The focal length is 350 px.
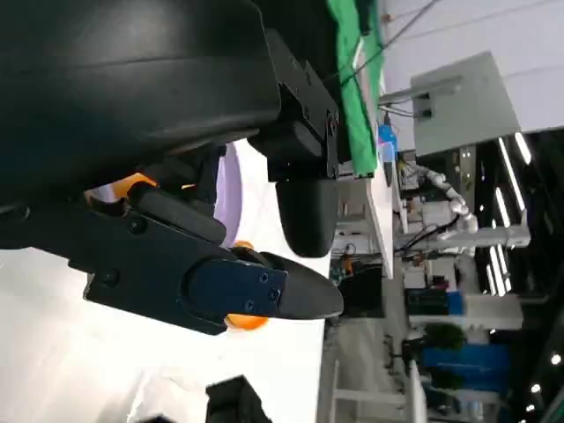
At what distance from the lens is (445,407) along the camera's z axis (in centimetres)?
408.9

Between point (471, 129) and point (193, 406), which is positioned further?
point (471, 129)

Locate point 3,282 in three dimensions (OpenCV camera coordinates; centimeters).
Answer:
(-16.4, 4.1, 19.9)

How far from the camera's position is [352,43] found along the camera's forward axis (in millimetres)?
895

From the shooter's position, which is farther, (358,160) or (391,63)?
(391,63)

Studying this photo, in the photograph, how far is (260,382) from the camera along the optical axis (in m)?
0.460

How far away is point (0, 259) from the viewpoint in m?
0.200

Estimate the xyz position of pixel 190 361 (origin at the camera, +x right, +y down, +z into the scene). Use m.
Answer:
(-0.094, 0.147, 0.339)

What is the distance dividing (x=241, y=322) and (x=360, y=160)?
738 millimetres

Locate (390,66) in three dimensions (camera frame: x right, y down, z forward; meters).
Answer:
(0.611, -0.862, 2.025)

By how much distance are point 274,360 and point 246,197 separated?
243 mm

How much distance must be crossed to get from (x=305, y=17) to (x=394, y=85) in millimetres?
1515

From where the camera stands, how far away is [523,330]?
4.189m

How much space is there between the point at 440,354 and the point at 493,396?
28.35 inches

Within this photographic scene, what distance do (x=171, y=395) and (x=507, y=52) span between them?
7.572ft

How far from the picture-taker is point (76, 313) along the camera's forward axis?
9.35 inches

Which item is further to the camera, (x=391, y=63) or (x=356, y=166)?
(x=391, y=63)

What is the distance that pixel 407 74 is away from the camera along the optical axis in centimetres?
204.9

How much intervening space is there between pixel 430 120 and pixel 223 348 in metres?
1.385

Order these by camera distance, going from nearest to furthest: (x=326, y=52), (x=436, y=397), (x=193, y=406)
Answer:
(x=193, y=406) < (x=326, y=52) < (x=436, y=397)

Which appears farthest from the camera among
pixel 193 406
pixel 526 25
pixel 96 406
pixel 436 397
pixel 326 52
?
pixel 436 397

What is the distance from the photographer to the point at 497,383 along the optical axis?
13.699 feet

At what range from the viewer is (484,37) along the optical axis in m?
1.844
